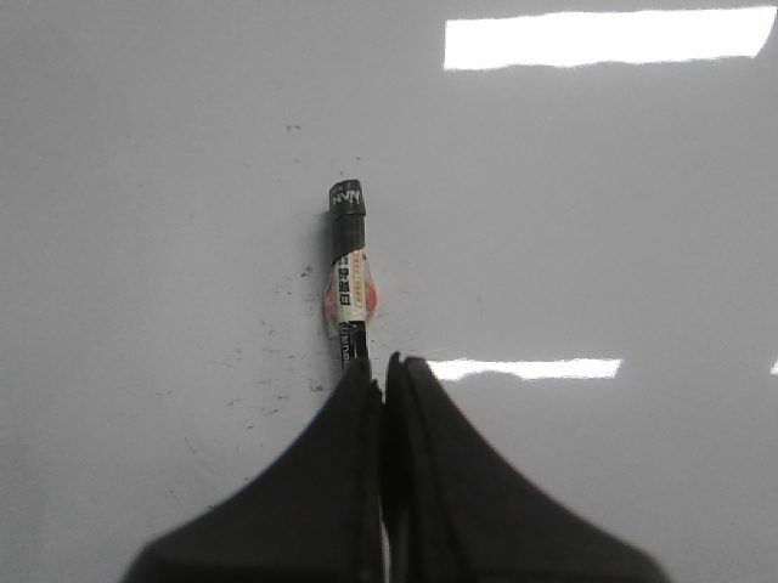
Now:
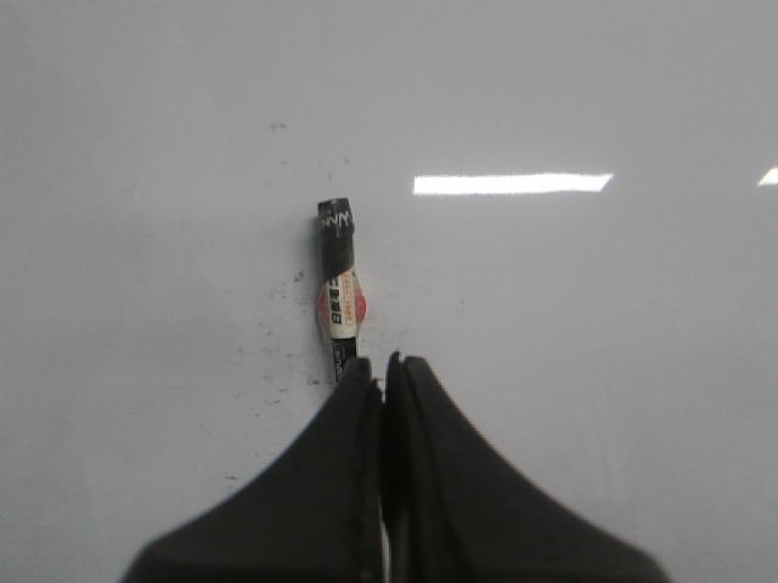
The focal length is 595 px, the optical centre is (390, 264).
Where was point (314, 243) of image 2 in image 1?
[324, 237]
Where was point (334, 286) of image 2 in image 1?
[344, 264]
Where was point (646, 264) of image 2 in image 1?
[671, 260]
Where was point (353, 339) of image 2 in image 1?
[362, 324]
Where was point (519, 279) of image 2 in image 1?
[539, 275]
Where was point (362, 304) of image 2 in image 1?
[373, 294]
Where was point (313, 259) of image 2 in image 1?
[321, 253]
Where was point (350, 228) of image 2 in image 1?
[362, 208]
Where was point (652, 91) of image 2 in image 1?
[652, 98]
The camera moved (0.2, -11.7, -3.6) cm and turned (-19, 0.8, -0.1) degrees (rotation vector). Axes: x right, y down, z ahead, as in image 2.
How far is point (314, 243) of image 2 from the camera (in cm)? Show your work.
Same point in image 1: (324, 237)
Lens distortion: small
With the camera's turn undone = (324, 237) rotated by (19, -0.8, 0.1) degrees = (310, 28)
Parallax in y = 28 - 243 = -215 px
Pixels from centre = 28 - 264 = -236 px
Depth = (focal length · move down - pixels from centre · move ahead) / parallax = (595 · (-11.7) - (-236) · (-3.6)) / (-215) = (-6961.5 - 849.6) / (-215) = -7811.1 / (-215) = 36.3 cm
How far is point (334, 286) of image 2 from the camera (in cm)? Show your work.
Same point in image 1: (344, 264)
Lens distortion: small
With the camera's turn undone = (344, 264) rotated by (19, -0.8, 0.1) degrees = (333, 59)
Parallax in y = 59 - 286 = -227 px
Pixels from centre = 59 - 264 = -205 px
Depth = (focal length · move down - pixels from centre · move ahead) / parallax = (595 · (-11.7) - (-205) · (-3.6)) / (-227) = (-6961.5 - 738) / (-227) = -7699.5 / (-227) = 33.9 cm
